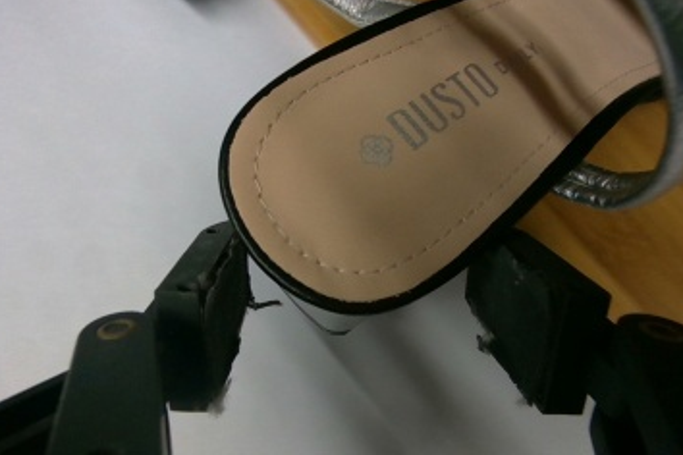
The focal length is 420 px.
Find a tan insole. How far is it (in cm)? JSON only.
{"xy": [398, 143], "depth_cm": 8.4}
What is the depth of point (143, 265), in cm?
14.2
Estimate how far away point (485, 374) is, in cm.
13.5
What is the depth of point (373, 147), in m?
0.084
